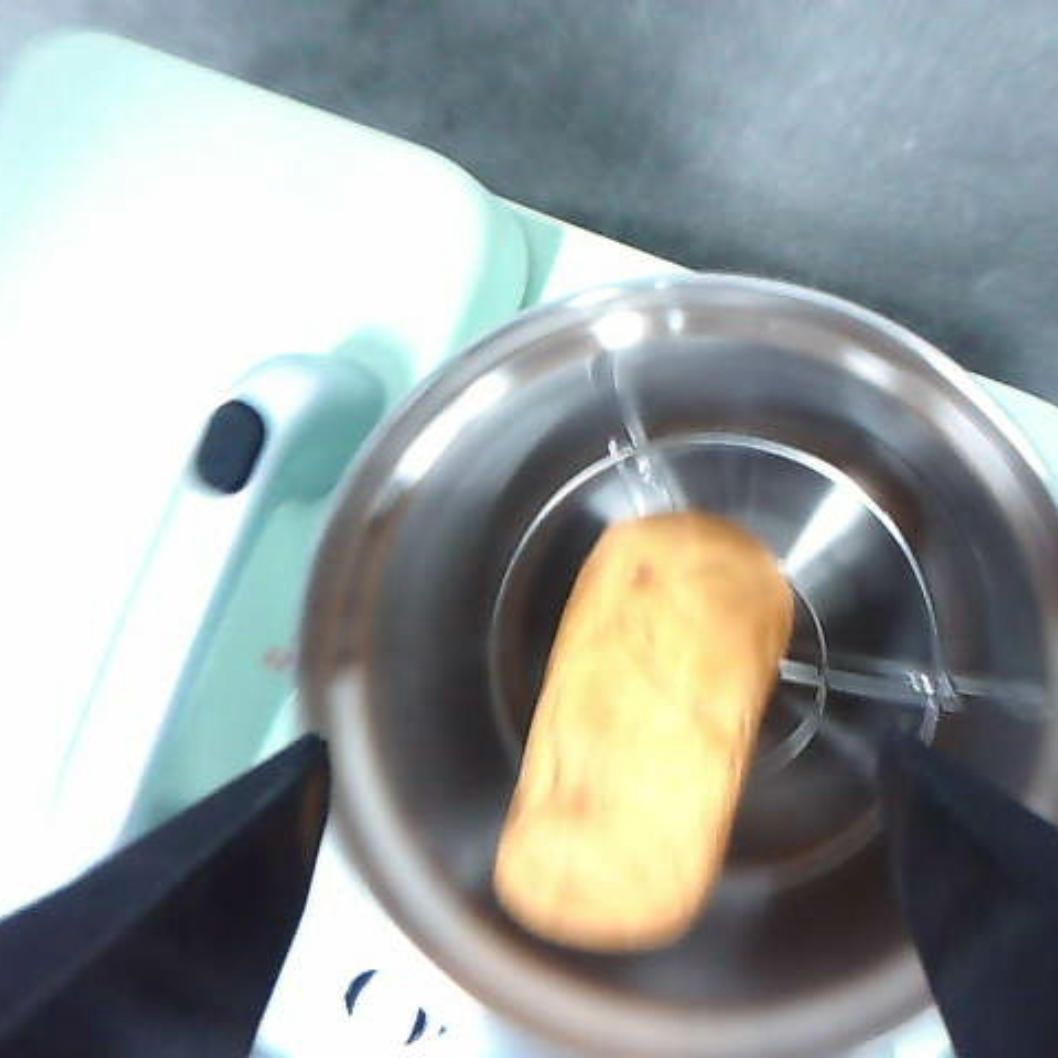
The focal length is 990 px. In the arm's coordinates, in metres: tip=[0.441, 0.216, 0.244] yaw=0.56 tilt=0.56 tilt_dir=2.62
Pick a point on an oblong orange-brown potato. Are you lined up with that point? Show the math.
Oblong orange-brown potato: pixel (644, 724)
Spot straight below the gripper: (707, 724)
Error right in the image: about -0.012 m
Error up in the image: about -0.001 m
Image right, in the arm's axes = (cos(yaw), sin(yaw)) = (cos(0.56), sin(0.56)) = (0.847, 0.531)
Image up, in the arm's axes = (-sin(yaw), cos(yaw)) = (-0.531, 0.847)
Move = error right * image right + error up * image up = -0.012 * (0.847, 0.531) + (-0.001) * (-0.531, 0.847) = (-0.010, -0.007) m
New position = tip + move = (0.441, 0.216) + (-0.010, -0.007) = (0.431, 0.209) m
Distance to move = sqrt((-0.010)^2 + (-0.007)^2) = 0.012 m
Lined up (within 0.02 m)? 0.012 < 0.02, so yes
